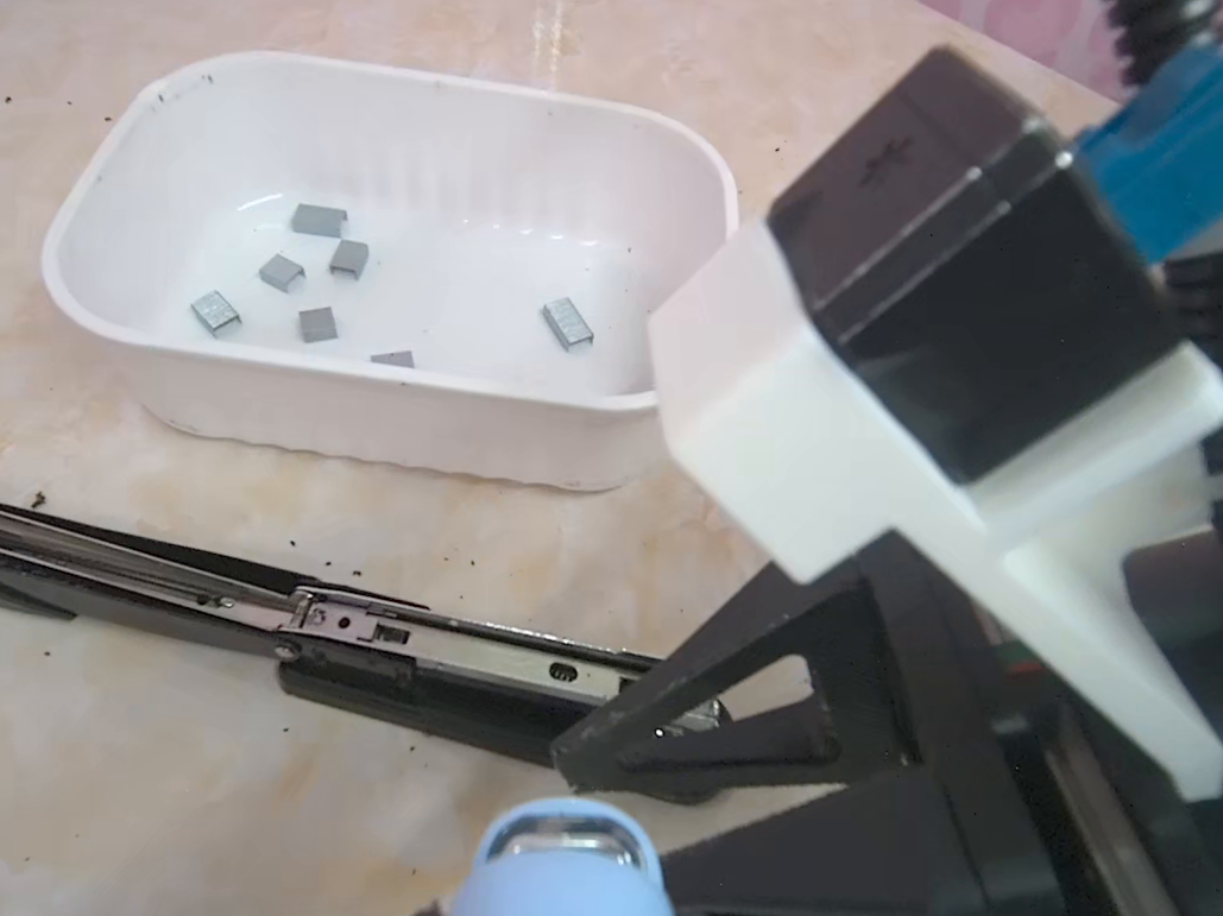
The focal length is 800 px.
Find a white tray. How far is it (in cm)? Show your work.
Pixel: (509, 195)
Edges: (356, 456), (414, 71)
Size in the image = √((414 - 356)² + (456 - 71)²) = 389 px
True size ≈ 16.7 cm
Depth = focal length × true size / size in the image = 800 × 16.7 / 389 = 34.3 cm
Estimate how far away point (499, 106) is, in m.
0.350
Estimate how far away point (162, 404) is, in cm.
29.7
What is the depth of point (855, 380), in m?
0.080
